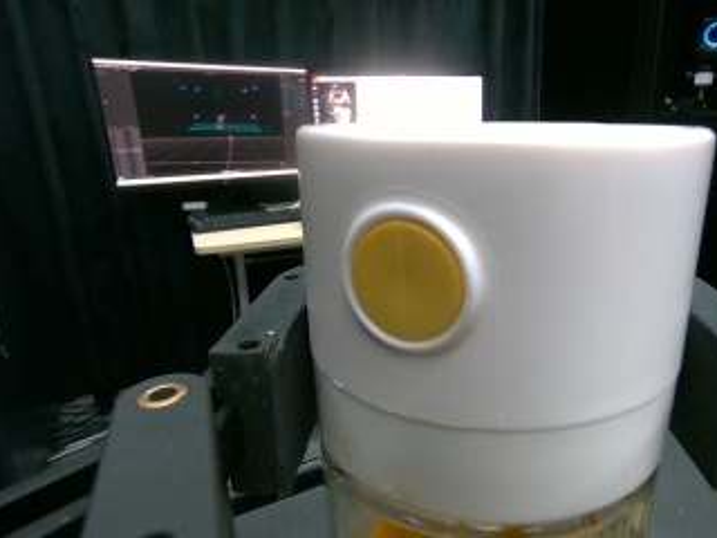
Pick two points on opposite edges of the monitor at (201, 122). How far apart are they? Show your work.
Real span ≈ 34.7 cm
Opposite edges: (201, 63), (201, 182)
Span in the image = 182 - 63 = 119 px
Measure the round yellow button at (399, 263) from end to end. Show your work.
Real span ≈ 1.5 cm
Opposite edges: (379, 223), (436, 337)
Span in the image = √((436 - 379)² + (337 - 223)²) = 127 px
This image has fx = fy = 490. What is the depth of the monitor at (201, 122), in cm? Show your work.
Distance = focal length · real span / span in the image = 490 · 34.7 / 119 = 142.9 cm
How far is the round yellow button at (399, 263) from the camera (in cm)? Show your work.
Distance = focal length · real span / span in the image = 490 · 1.5 / 127 = 5.8 cm
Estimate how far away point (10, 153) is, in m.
1.382
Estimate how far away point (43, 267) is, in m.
1.476
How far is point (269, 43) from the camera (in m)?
1.598
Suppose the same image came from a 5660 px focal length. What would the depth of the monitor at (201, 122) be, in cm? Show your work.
Distance = focal length · real span / span in the image = 5660 · 34.7 / 119 = 1650.4 cm
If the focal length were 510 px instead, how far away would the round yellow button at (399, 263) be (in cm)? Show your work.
Distance = focal length · real span / span in the image = 510 · 1.5 / 127 = 6.0 cm
